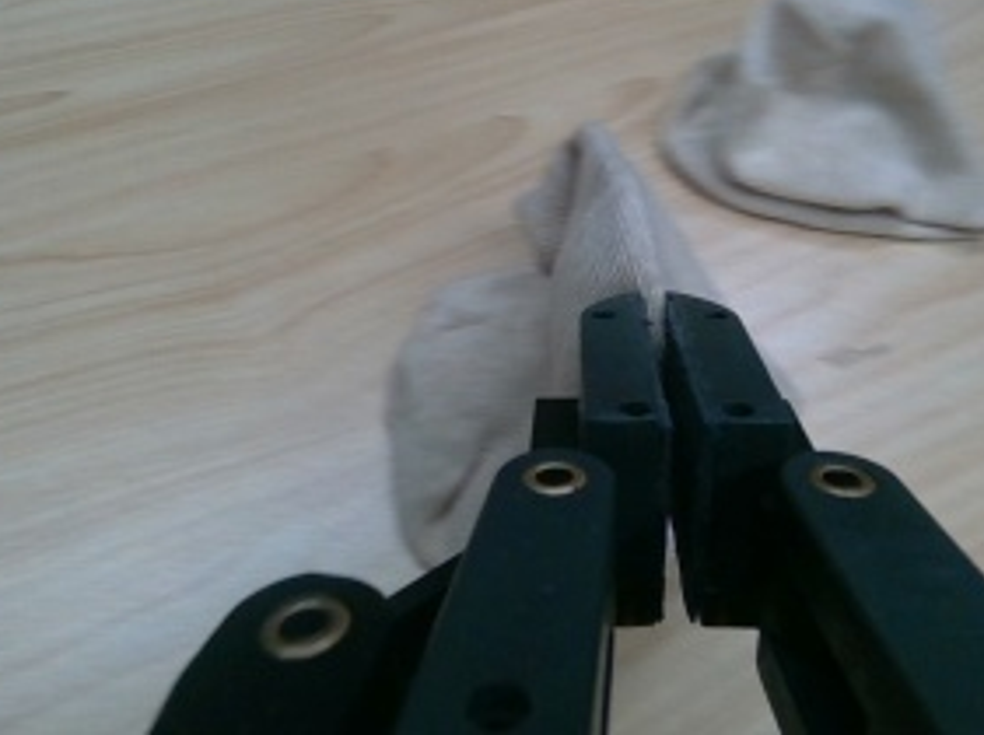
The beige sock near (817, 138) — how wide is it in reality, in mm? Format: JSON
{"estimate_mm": 76}
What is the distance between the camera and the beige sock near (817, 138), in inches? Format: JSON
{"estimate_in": 8.7}
